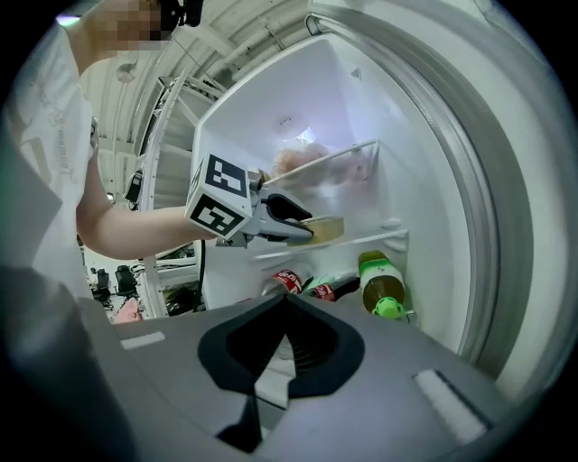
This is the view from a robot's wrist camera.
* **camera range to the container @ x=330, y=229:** 242 mm
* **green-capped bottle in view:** True
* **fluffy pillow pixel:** Fluffy pillow not found
